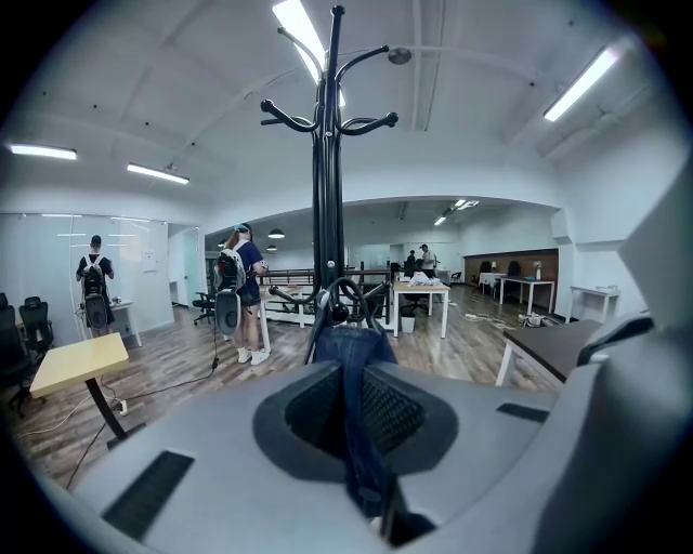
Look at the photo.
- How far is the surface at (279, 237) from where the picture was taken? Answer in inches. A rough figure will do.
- Roughly 175 inches.
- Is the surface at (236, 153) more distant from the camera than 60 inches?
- Yep.
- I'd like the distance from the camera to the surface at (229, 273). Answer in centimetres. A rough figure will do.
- Roughly 138 centimetres.
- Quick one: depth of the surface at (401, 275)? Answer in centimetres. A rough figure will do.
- 302 centimetres, roughly.
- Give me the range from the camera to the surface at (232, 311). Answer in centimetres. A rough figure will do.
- It's roughly 134 centimetres from the lens.
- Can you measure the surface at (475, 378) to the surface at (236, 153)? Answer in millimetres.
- Estimated: 4897 millimetres.
